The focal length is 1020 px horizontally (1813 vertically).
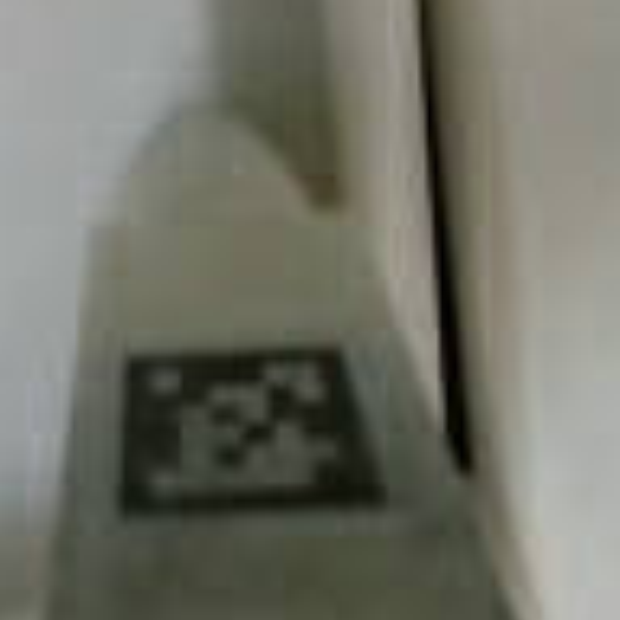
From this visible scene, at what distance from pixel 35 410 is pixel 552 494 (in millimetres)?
68

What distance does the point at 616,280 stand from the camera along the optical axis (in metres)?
0.123

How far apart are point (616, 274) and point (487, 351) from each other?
0.60 inches

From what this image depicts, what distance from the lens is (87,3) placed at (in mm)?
131

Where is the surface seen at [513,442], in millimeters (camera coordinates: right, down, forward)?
(24, 9, 125)

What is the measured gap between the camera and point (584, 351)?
0.124 meters

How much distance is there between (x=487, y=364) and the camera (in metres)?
0.124

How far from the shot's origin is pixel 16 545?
142 millimetres

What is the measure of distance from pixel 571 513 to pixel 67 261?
67mm

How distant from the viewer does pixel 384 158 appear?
5.10 inches

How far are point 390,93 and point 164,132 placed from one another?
0.099ft

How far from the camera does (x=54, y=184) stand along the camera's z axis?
13.4cm

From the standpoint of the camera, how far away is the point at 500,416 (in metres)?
0.124

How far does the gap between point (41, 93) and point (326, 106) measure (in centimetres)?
3.8

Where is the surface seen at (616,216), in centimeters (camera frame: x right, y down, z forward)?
(3.5, -0.6, 12.2)

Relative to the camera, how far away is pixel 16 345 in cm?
13.7

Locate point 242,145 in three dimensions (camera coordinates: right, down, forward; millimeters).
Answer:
(-9, -12, 137)
